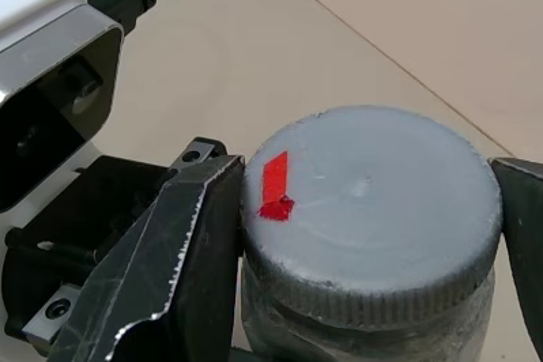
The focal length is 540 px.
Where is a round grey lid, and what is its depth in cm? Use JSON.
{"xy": [373, 206], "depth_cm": 9.1}
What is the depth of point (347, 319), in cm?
8.0
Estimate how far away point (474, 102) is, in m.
0.425
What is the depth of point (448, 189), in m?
0.094
